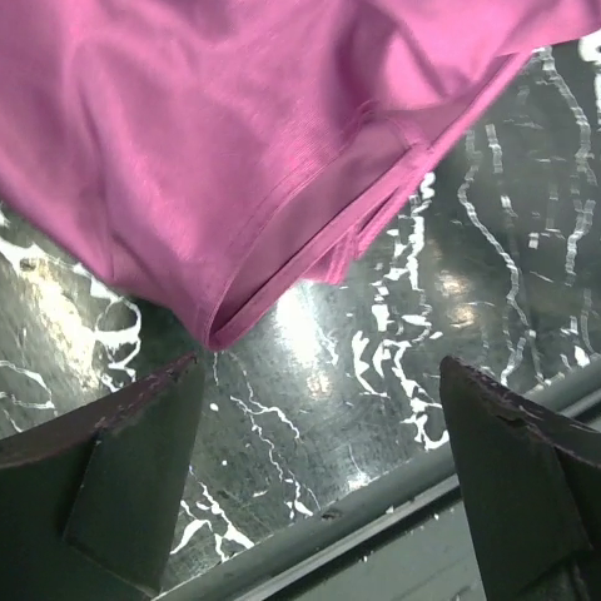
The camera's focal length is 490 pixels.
Tell me if the tool tip is pointed at the cloth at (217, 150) with no more than 30 millimeters of miss. Answer in JSON. Answer: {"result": false}
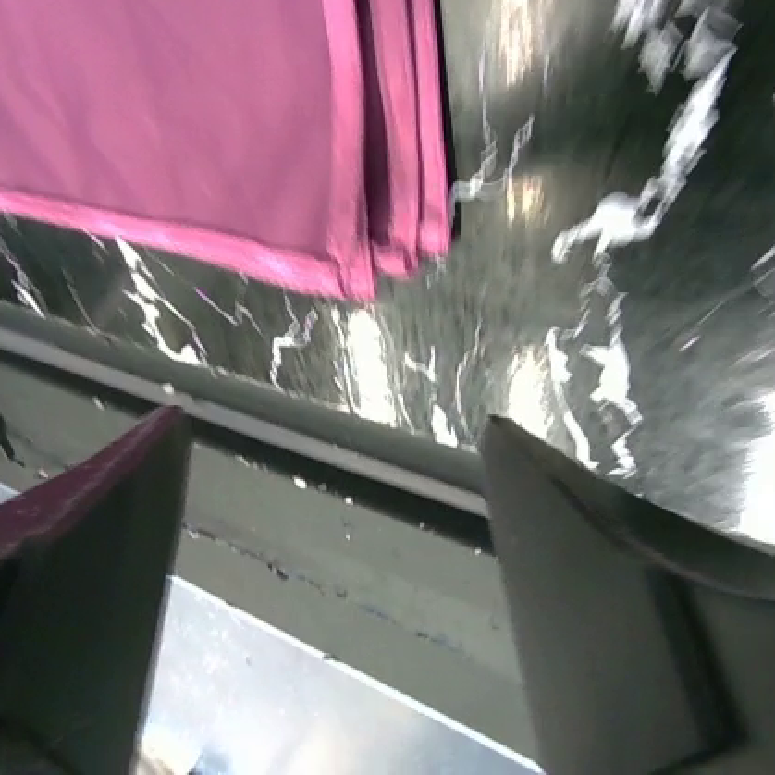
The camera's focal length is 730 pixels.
Tell me if the tool tip is pointed at the cloth at (191, 71) with no more than 20 millimeters of miss. Answer in JSON. Answer: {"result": false}
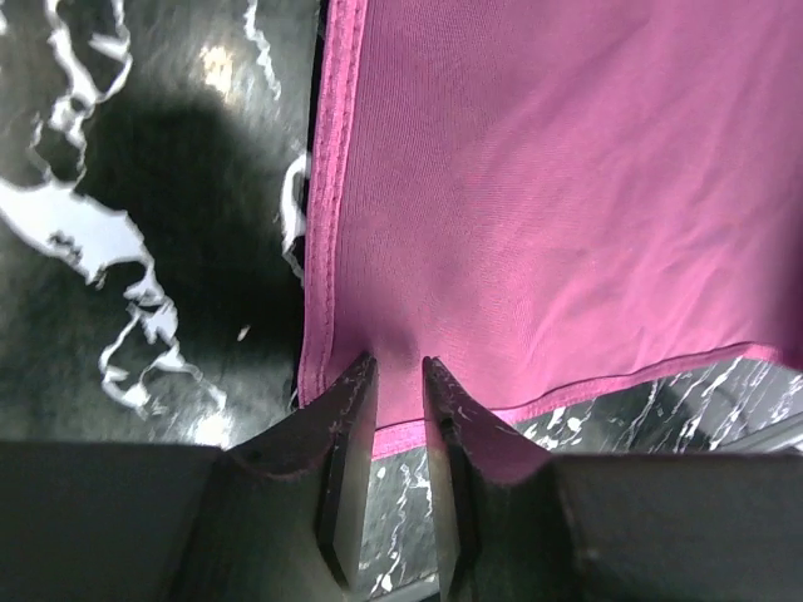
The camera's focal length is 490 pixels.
Tell me if the tool tip is pointed at the cloth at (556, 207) with no more than 30 millimeters of miss. Answer in JSON. Answer: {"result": false}
